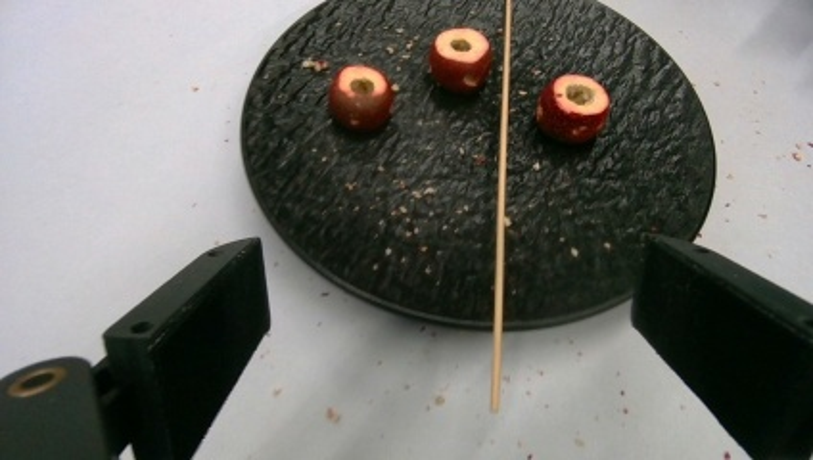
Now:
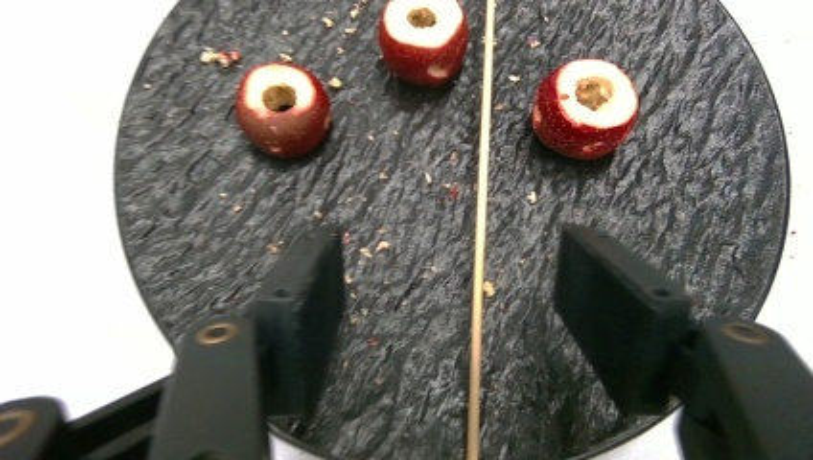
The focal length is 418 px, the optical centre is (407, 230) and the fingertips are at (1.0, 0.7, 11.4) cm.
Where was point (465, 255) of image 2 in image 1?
[489, 200]
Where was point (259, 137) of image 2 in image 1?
[346, 110]
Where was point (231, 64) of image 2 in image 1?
[321, 70]
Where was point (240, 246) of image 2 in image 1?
[326, 184]
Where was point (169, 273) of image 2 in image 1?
[277, 191]
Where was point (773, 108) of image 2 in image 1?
[702, 113]
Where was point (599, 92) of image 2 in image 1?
[582, 97]
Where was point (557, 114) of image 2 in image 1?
[554, 105]
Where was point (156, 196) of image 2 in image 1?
[268, 145]
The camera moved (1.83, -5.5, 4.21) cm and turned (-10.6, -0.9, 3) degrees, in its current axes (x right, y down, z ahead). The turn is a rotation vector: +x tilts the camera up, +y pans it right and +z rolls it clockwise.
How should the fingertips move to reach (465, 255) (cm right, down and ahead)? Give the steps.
Match in image 1: (489, 200)
Lens distortion: small
With the camera's turn undone = (489, 200) rotated by (10.6, 0.9, -3) degrees = (495, 115)
Disparity in y = 115 - 255 = -140 px
Pixels from centre = 115 - 230 = -115 px
Depth = (focal length * move down - pixels from centre * move ahead) / disparity = (418 * (-5.5) - (-115) * 4.21) / (-140) = (-2299 - (-484.15)) / (-140) = -1814.85 / (-140) = 13.0 cm
Right of the camera = (x - centre x) * depth / focal length = (465 - 407) * 13.0 / 418 = 1.8 cm
Down from the camera = (y - centre y) * depth / focal length = (255 - 230) * 13.0 / 418 = 0.8 cm
Offset = (right, down, depth) - fingertips = (1.8, 0.8, 13.0) - (1.0, 0.7, 11.4) = (0.8, 0.1, 1.6) cm
Is that point where the fingertips would close? no
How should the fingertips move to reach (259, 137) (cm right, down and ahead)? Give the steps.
Match in image 1: (346, 110)
Lens distortion: small
With the camera's turn undone = (346, 110) rotated by (10.6, 0.9, -3) degrees = (340, 25)
Disparity in y = 25 - 137 = -112 px
Pixels from centre = 25 - 230 = -205 px
Depth = (focal length * move down - pixels from centre * move ahead) / disparity = (418 * (-5.5) - (-205) * 4.21) / (-112) = (-2299 - (-863.05)) / (-112) = -1435.95 / (-112) = 12.8 cm
Right of the camera = (x - centre x) * depth / focal length = (259 - 407) * 12.8 / 418 = -4.5 cm
Down from the camera = (y - centre y) * depth / focal length = (137 - 230) * 12.8 / 418 = -2.8 cm
Offset = (right, down, depth) - fingertips = (-4.5, -2.8, 12.8) - (1.0, 0.7, 11.4) = (-5.5, -3.5, 1.4) cm
Is that point where the fingertips would close? no
